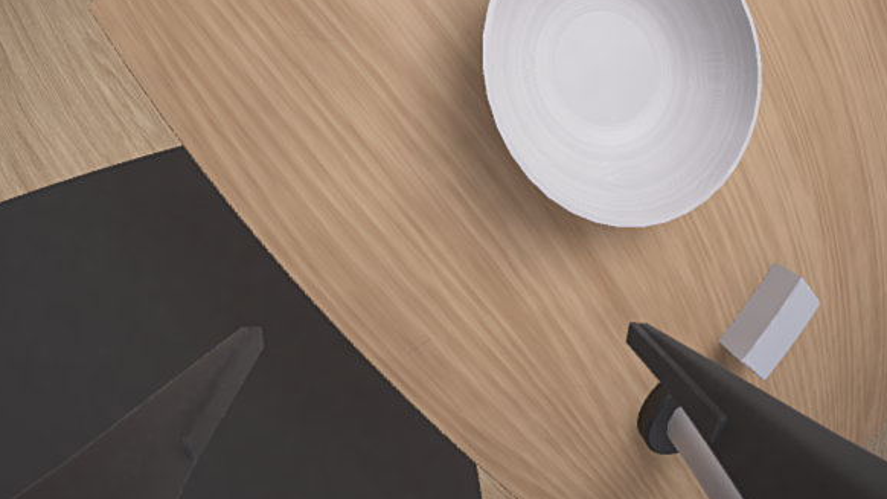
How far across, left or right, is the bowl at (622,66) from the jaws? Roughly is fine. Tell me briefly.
0.12 m right to line up with the bowl at (622,66).
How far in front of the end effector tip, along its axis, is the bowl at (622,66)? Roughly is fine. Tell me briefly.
0.16 m more.
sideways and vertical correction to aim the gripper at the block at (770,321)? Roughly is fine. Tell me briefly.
0.26 m right and 0.09 m down in the tool frame.
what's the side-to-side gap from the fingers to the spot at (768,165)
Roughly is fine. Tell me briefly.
Looks like 0.26 m right.
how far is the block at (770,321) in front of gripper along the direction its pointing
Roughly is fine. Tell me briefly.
Roughly 0.14 m ahead of the tips.
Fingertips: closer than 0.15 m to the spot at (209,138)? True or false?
false
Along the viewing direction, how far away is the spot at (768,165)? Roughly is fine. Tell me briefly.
Estimated at 0.26 m.
